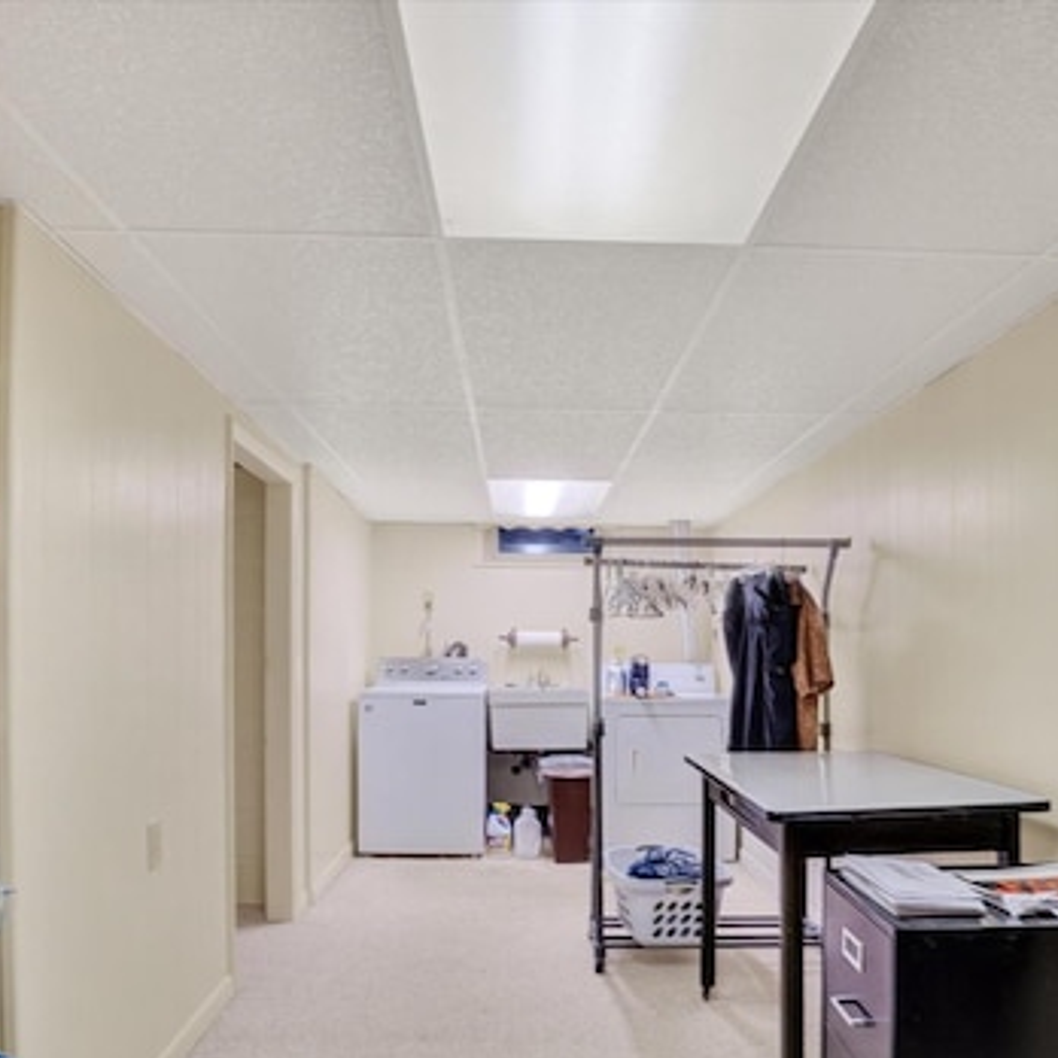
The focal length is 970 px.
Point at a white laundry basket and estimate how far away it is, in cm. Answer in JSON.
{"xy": [658, 901], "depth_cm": 339.8}
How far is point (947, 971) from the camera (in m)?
1.693
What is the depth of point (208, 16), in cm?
137.4
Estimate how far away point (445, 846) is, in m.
4.815
